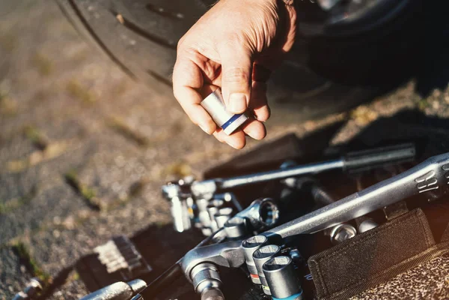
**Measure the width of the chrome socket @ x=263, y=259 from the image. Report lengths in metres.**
Close to 0.021 metres.

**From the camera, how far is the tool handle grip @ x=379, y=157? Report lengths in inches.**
It's about 26.7 inches away.

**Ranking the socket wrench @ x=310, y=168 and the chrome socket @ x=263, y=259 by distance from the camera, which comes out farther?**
The socket wrench is the more distant one.

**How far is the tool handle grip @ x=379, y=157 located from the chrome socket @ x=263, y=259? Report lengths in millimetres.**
Around 185 millimetres, point to point.

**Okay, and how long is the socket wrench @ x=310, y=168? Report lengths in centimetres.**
24.5 centimetres.

